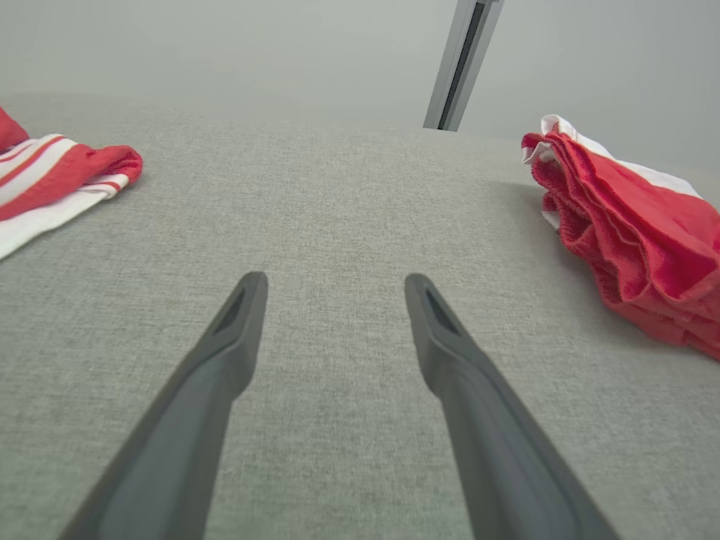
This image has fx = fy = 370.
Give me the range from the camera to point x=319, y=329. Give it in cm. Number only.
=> 16.4
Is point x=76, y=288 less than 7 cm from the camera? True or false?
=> false
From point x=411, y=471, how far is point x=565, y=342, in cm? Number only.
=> 10.2
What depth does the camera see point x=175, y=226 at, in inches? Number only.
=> 7.8
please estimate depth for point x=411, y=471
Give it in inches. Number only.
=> 5.1
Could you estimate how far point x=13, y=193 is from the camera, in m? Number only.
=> 0.180
